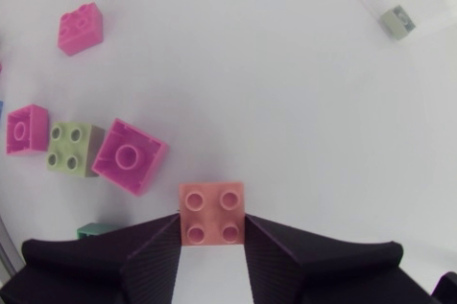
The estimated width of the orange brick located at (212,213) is 30 mm.
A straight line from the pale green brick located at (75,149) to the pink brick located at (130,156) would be 35 mm long.
